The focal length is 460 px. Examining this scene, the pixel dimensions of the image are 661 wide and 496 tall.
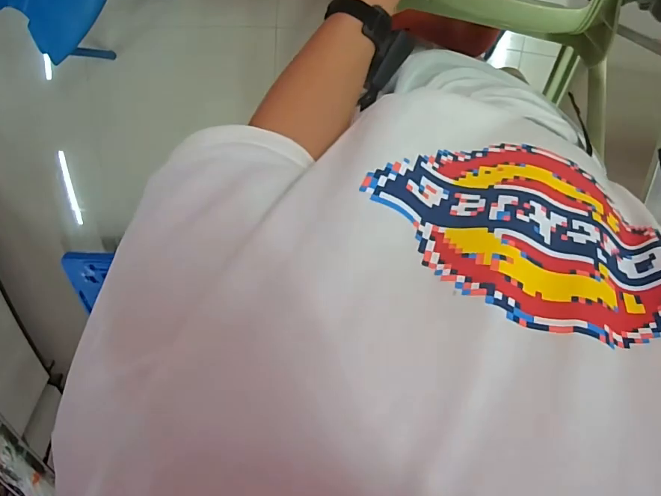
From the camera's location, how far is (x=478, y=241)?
248 millimetres

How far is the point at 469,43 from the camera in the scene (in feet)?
2.477

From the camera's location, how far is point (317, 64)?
1.220ft

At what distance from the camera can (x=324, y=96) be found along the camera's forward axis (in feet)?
1.196

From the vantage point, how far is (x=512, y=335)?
20.4 centimetres

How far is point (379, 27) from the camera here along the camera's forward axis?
398 mm

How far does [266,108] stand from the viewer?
373mm

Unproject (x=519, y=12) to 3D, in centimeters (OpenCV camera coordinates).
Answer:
(21.0, -27.4, 45.0)

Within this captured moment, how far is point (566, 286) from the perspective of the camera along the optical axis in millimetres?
226

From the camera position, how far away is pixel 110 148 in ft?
5.527
